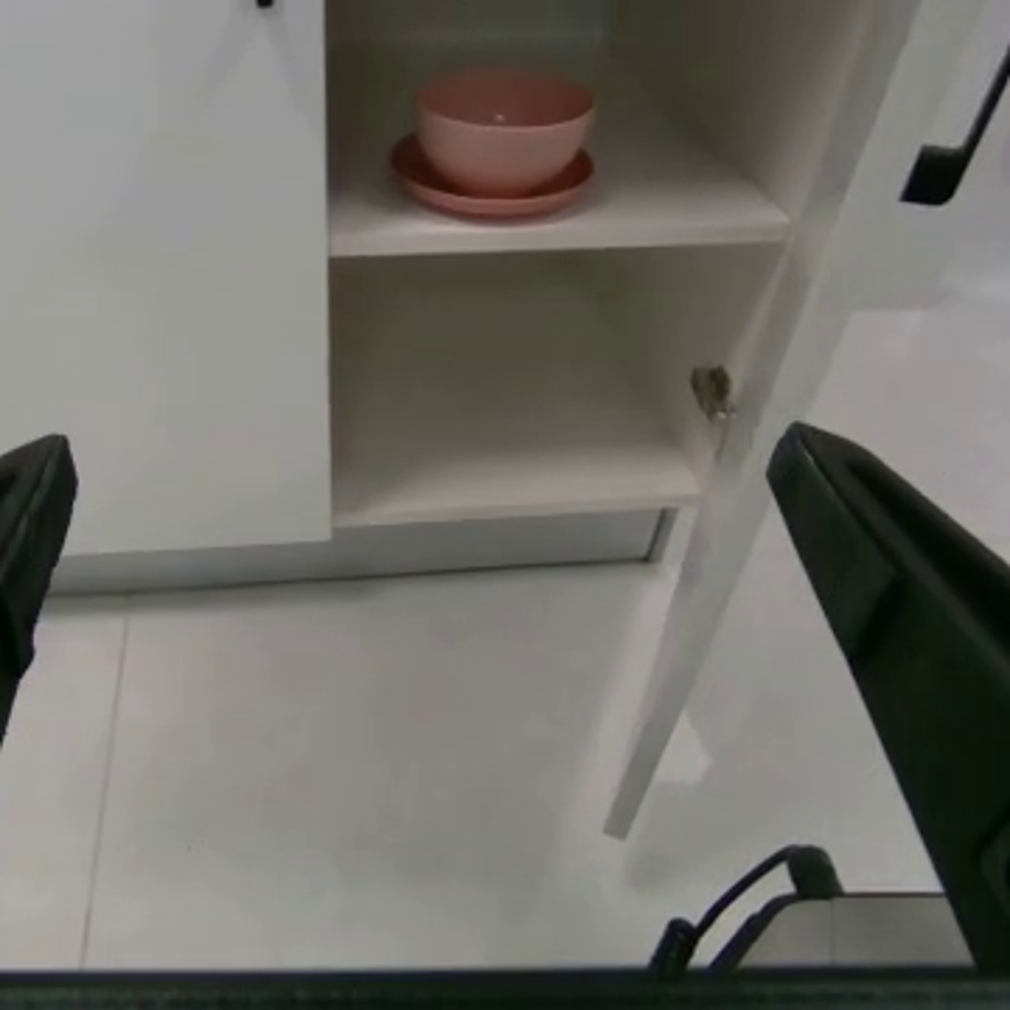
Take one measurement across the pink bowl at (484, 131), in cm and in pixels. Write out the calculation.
Actual size ≈ 12.9 cm
Endpoints: (419, 131), (587, 131)
Apparent size = 587 − 419 = 168 px
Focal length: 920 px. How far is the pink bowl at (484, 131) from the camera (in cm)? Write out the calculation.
Depth = focal length × actual size / apparent size = 920 × 12.9 / 168 = 70.6 cm
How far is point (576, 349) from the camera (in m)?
1.048
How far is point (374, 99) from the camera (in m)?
0.909
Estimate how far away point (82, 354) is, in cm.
72.2
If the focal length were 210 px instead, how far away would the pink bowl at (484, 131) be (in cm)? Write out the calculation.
Depth = focal length × actual size / apparent size = 210 × 12.9 / 168 = 16.1 cm
